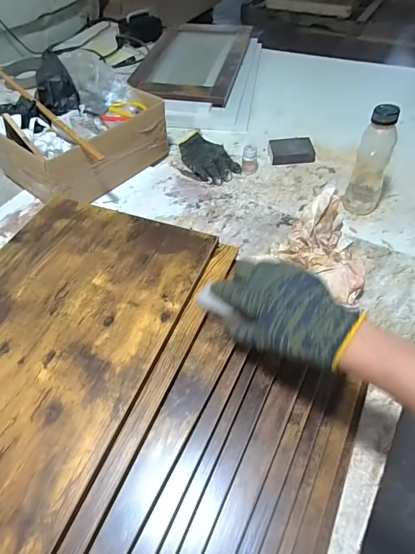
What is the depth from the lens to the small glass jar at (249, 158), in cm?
80.6
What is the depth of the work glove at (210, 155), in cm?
86.3
